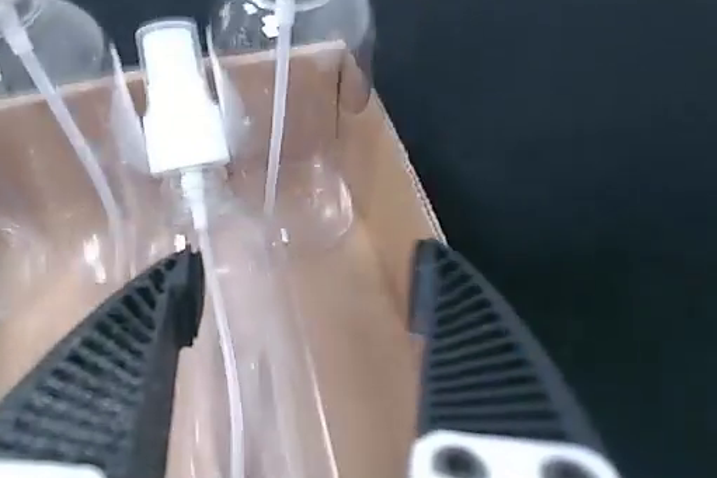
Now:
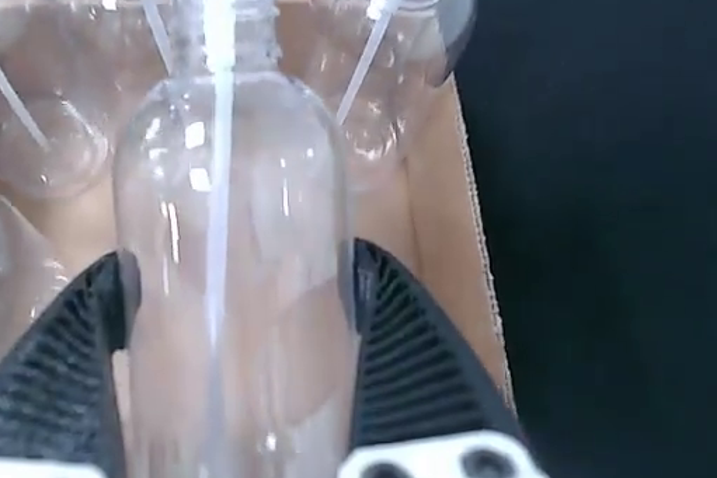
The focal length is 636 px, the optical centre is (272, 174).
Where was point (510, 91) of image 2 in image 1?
[459, 119]
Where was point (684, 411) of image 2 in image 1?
out of view
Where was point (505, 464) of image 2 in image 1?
on the gripper
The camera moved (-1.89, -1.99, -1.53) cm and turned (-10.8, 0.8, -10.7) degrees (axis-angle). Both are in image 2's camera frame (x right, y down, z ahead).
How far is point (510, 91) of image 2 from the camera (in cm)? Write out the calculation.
In image 1: (459, 119)
Lens distortion: small
Corrected for the turn = (459, 119) rotated by (10.8, -0.8, 10.7) degrees = (473, 32)
Disparity in y = 32 - 91 = -59 px
Pixels from centre = 32 - 174 = -142 px
Depth = (focal length * move down - pixels from centre * move ahead) / disparity = (636 * (-1.99) - (-142) * (-1.53)) / (-59) = (-1265.64 - 217.26) / (-59) = -1482.9 / (-59) = 25.1 cm
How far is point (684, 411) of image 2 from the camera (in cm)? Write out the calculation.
In image 1: out of view, so can't triangulate
Depth ~ 20.6 cm
